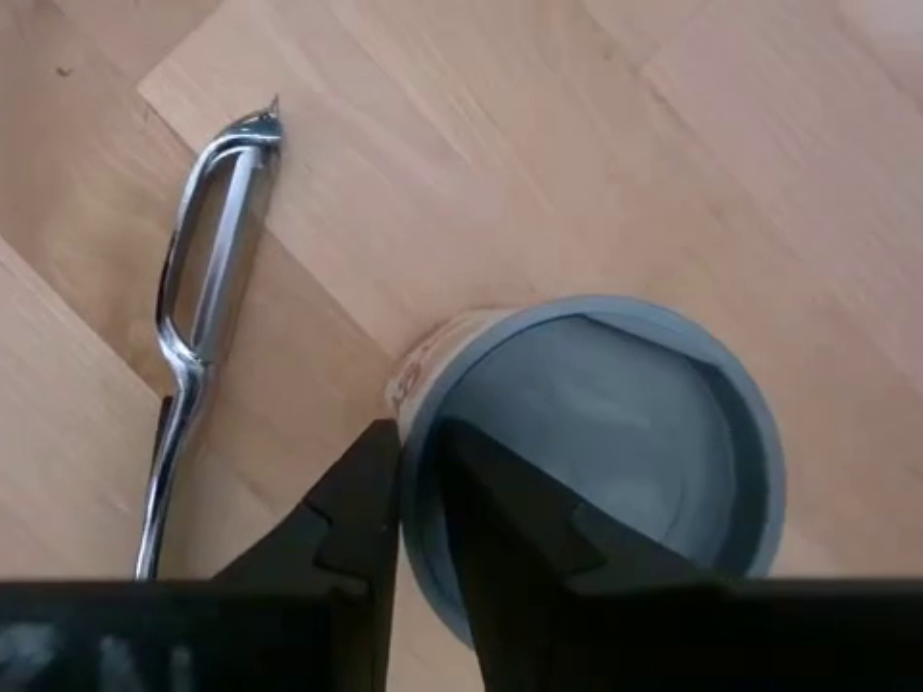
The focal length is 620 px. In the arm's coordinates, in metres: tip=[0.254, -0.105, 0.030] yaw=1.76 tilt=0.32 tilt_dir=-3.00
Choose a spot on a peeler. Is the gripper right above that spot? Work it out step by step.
Peeler: pixel (197, 289)
Where the gripper would land: (411, 413)
Error right in the picture ≈ -0.052 m
Error up in the picture ≈ 0.031 m
Picture right, in the arm's axes = (cos(yaw), sin(yaw)) = (cos(1.76), sin(1.76)) = (-0.188, 0.982)
Picture up, in the arm's axes = (-sin(yaw), cos(yaw)) = (-0.982, -0.188)
Move = error right × picture right + error up × picture up = -0.052 × (-0.188, 0.982) + 0.031 × (-0.982, -0.188) = (-0.021, -0.057) m
Target = tip + move = (0.254, -0.105) + (-0.021, -0.057) = (0.233, -0.162) m
Length of the move = √((-0.021)² + (-0.057)²) = 0.061 m
Lined up (within 0.02 m)? 0.061 ≥ 0.02, so no
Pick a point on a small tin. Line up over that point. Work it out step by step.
Small tin: pixel (585, 452)
Where the gripper would land: (411, 413)
Error right in the picture ≈ 0.029 m
Error up in the picture ≈ -0.002 m
Picture right, in the arm's axes = (cos(yaw), sin(yaw)) = (cos(1.76), sin(1.76)) = (-0.188, 0.982)
Picture up, in the arm's axes = (-sin(yaw), cos(yaw)) = (-0.982, -0.188)
Move = error right × picture right + error up × picture up = 0.029 × (-0.188, 0.982) + (-0.002) × (-0.982, -0.188) = (-0.003, 0.029) m
Target = tip + move = (0.254, -0.105) + (-0.003, 0.029) = (0.251, -0.076) m
Length of the move = √((-0.003)² + 0.029²) = 0.029 m
Lined up before moving (within 0.02 m)? 0.029 ≥ 0.02, so no
